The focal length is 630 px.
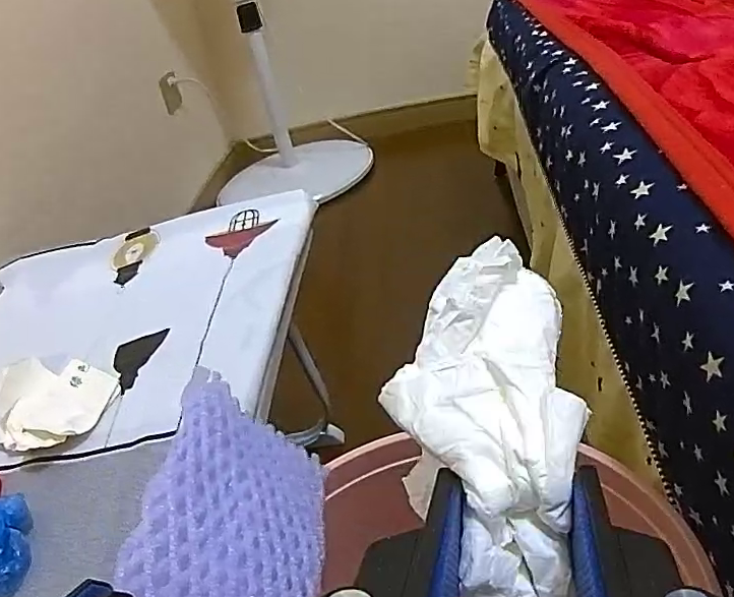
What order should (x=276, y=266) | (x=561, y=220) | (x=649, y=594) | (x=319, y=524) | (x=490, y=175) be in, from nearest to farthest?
1. (x=649, y=594)
2. (x=319, y=524)
3. (x=561, y=220)
4. (x=276, y=266)
5. (x=490, y=175)

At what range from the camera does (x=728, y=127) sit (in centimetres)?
27.7

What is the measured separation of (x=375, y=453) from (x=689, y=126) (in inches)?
9.79

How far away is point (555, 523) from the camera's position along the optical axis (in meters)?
0.105

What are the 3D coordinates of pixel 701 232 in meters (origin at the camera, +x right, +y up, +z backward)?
(0.142, 0.030, -0.239)

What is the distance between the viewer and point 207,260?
1.879 ft

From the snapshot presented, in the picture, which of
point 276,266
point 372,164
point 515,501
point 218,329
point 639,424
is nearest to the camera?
point 515,501

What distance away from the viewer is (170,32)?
134.5 centimetres

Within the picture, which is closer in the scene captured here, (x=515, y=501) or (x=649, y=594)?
(x=649, y=594)

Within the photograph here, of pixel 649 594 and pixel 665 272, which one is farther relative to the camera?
pixel 665 272

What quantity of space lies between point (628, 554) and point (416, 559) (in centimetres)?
3.3

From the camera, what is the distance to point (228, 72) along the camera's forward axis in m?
1.549

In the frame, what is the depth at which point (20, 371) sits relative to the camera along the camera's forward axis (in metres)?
0.476

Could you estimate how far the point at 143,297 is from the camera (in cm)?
55.8

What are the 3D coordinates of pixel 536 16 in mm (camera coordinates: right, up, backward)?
(170, 312, -618)

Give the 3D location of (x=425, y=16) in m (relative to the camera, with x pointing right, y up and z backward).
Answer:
(0.117, 0.706, -1.456)

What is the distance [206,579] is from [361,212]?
3.927 ft

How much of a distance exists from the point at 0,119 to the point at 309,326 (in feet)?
2.041

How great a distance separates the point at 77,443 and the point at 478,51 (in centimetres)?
90.9

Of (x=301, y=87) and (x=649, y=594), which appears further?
(x=301, y=87)

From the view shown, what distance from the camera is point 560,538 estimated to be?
0.343 ft

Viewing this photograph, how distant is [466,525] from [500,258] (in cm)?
7.0

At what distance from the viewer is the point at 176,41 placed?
4.520 ft
